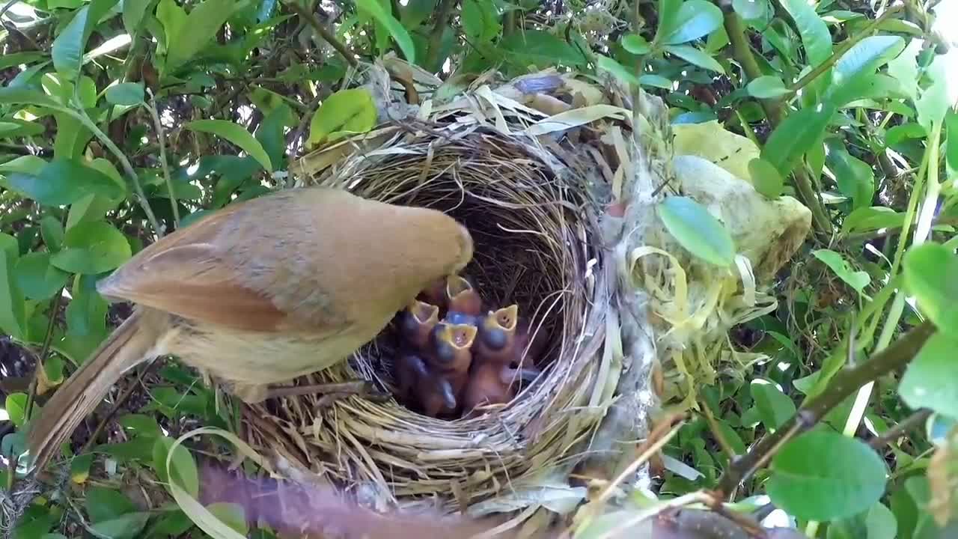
Pick the nearer of pixel <676, 20> and the brown branch seen at <826, 402>. -> It looks like the brown branch seen at <826, 402> is nearer.
Give me the depth of pixel <270, 342>. (in inches) -> Estimated at 17.7 inches.
If I'm looking through this camera, how far away is pixel <597, 461> in inches? -> It's about 17.0 inches away.
From the camera, how far is pixel <622, 268> in inches? -> Somewhere near 17.6 inches.
